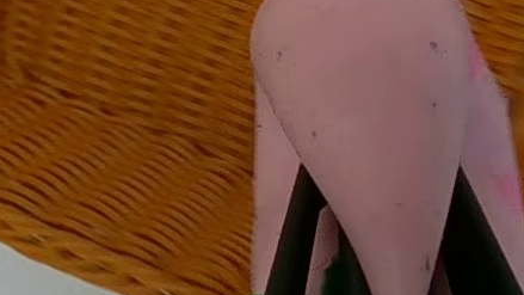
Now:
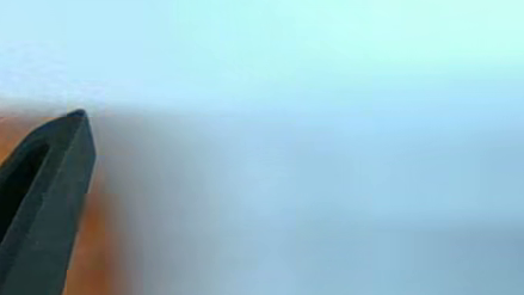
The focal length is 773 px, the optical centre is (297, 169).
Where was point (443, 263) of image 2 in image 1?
out of view
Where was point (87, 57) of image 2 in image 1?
out of view
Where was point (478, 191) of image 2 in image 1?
out of view
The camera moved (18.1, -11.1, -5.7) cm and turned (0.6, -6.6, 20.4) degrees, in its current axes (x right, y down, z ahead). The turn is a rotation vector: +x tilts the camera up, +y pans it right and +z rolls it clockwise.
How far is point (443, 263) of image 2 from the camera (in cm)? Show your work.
In image 1: out of view, so can't triangulate
Depth ≈ 30.5 cm
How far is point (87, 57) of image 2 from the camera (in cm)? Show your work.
In image 1: out of view, so can't triangulate
Depth ≈ 35.0 cm
